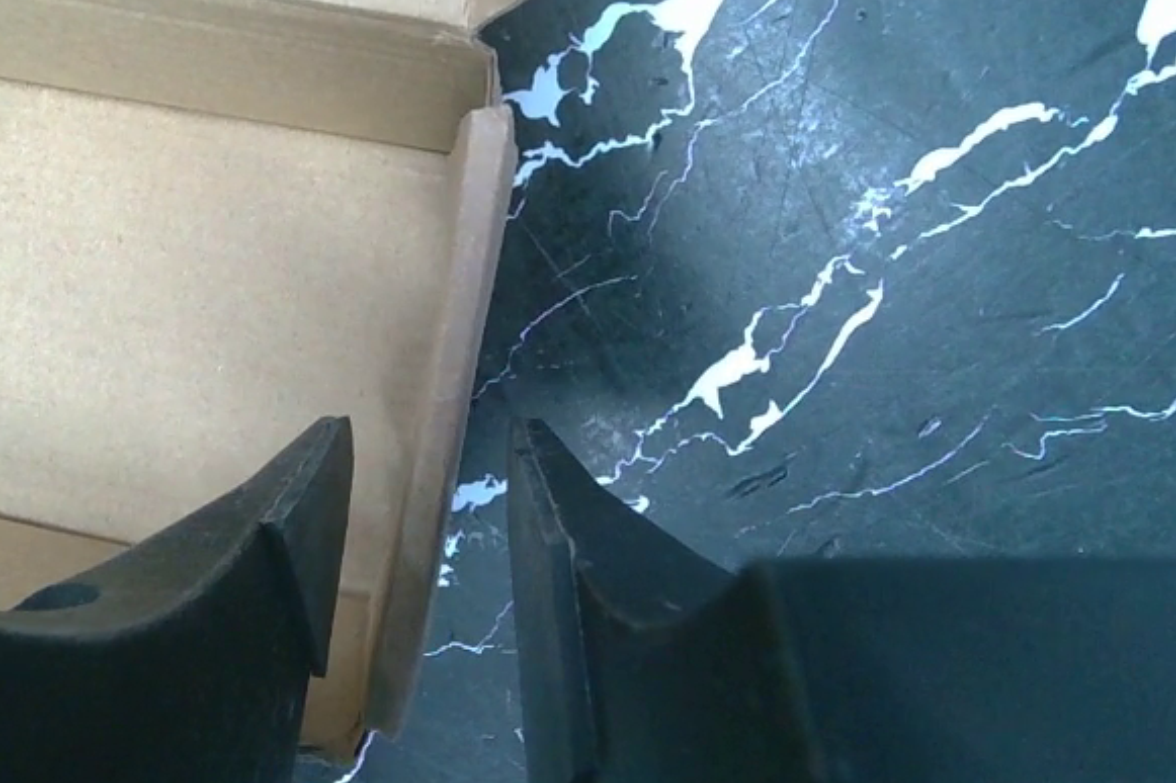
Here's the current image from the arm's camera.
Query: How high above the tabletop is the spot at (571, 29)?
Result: Its height is 0.000 metres.
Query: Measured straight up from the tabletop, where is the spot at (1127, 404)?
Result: Its height is 0.000 metres.
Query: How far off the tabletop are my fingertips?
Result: The tips are 0.036 metres up.
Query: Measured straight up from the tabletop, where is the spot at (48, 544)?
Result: Its height is 0.032 metres.
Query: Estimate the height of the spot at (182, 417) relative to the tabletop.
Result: It's 0.020 metres up.
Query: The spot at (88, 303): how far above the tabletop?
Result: Its height is 0.018 metres.
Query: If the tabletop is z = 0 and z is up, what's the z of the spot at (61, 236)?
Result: It's 0.016 metres up.
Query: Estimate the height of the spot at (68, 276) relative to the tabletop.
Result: It's 0.018 metres up.
